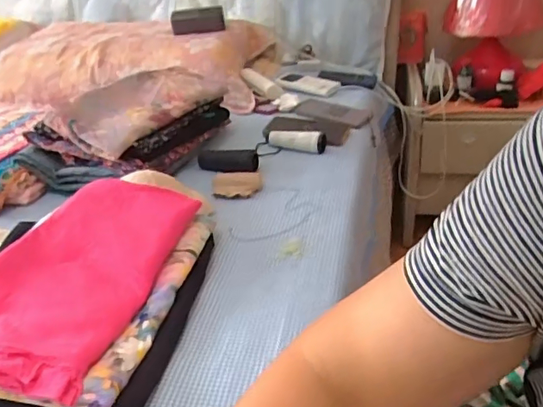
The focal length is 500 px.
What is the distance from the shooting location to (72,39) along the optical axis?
1.247 meters

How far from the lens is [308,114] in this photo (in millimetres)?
1063

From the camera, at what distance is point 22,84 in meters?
1.265

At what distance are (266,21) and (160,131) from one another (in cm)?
60.5

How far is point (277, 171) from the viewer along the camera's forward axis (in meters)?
0.861

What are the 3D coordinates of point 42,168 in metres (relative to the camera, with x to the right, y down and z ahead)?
(-0.375, -0.057, 0.827)

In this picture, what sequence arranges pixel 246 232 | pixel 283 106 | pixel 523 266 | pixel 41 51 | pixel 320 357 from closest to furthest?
pixel 523 266
pixel 320 357
pixel 246 232
pixel 283 106
pixel 41 51

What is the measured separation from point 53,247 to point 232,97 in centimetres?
59.4

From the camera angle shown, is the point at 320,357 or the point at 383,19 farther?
the point at 383,19

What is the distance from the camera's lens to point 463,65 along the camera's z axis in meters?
1.355

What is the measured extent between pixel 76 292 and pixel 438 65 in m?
1.127

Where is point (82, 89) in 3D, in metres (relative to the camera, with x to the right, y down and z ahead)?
(-0.438, -0.265, 1.167)

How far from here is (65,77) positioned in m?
1.131

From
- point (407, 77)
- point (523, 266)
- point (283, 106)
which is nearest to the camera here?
point (523, 266)

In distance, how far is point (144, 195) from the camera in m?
0.674

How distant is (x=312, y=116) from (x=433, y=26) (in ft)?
2.284

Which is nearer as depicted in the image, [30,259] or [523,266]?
[523,266]

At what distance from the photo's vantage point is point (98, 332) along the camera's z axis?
20.12 inches

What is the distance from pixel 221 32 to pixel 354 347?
3.307 feet

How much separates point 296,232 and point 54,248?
317 millimetres

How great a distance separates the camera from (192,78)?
0.973 meters

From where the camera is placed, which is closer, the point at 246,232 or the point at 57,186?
the point at 246,232

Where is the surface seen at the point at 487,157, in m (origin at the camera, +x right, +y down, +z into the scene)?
(0.584, -0.125, 1.353)
